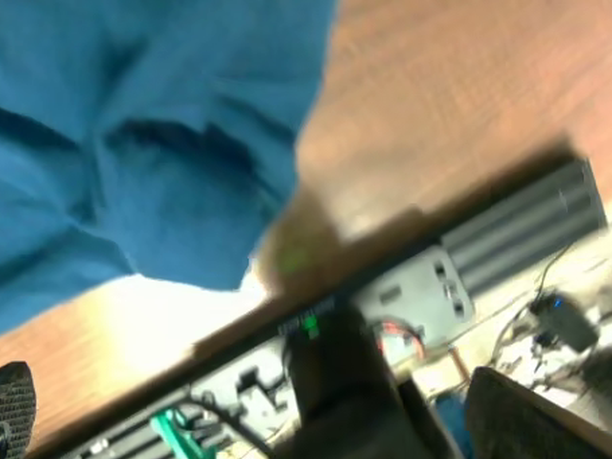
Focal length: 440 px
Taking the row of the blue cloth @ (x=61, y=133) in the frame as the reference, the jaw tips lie below it.
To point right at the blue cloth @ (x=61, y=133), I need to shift 0.112 metres left and 0.022 metres up.
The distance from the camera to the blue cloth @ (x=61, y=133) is 0.255 metres.
